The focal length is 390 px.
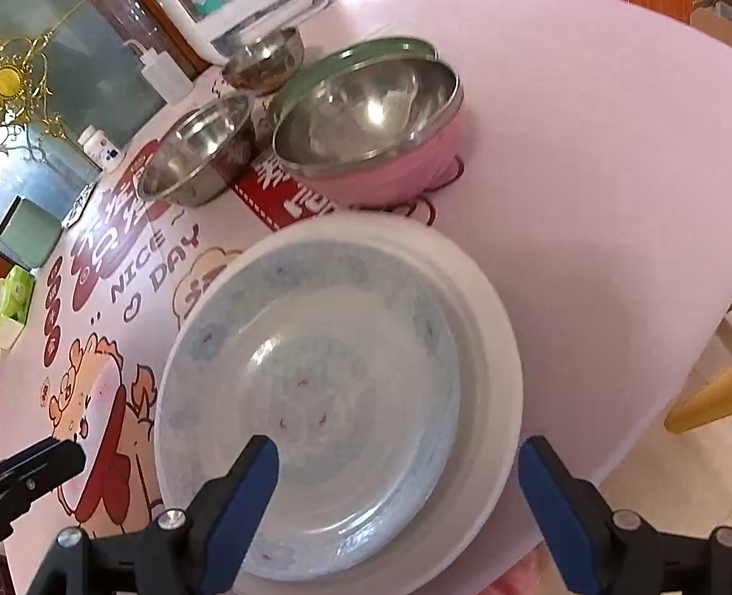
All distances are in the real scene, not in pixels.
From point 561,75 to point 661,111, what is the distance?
0.307ft

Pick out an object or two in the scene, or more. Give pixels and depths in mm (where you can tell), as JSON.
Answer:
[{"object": "small steel bowl", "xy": [264, 65], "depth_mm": 380}, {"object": "green plate", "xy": [358, 58]}, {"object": "larger white plate", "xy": [492, 357], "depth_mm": 163}, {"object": "large steel bowl", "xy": [193, 159], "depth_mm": 393}, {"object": "pale blue patterned plate", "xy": [320, 400], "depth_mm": 207}]

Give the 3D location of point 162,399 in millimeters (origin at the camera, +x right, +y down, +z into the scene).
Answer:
(-134, 63, 222)

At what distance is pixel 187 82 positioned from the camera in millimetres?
609

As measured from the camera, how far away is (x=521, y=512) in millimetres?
144

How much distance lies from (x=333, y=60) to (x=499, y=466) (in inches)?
16.71

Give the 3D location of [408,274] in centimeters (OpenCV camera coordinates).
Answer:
(2.1, -1.2, 19.6)

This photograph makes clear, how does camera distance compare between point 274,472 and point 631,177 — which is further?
point 631,177

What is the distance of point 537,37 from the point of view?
0.309 metres

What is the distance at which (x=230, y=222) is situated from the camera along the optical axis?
1.064ft

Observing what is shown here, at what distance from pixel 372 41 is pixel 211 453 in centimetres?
42.6

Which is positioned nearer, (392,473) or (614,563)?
(614,563)

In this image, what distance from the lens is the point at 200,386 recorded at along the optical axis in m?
0.231

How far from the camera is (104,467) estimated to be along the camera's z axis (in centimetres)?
25.8

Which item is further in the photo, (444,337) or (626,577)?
(444,337)

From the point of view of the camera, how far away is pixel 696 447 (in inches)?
23.80

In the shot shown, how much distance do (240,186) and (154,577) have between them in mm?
345

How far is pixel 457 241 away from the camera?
0.733ft
